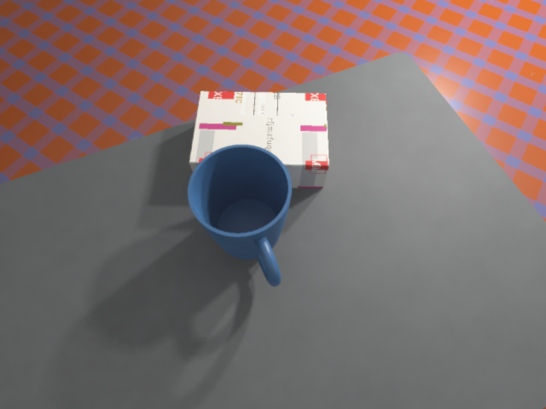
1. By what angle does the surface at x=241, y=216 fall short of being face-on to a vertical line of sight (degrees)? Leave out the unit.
0
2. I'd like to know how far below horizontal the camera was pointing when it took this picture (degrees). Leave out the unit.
65
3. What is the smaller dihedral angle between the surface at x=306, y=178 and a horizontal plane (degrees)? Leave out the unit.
90
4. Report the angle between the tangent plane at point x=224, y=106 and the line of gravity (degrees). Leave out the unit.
90
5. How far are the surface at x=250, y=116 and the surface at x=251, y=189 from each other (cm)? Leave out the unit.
7.3
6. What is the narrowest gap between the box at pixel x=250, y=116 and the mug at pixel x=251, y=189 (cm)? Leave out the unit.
0.9
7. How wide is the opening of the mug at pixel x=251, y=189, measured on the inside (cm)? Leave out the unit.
7.3
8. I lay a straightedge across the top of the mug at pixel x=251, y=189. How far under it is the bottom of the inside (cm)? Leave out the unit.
8.2
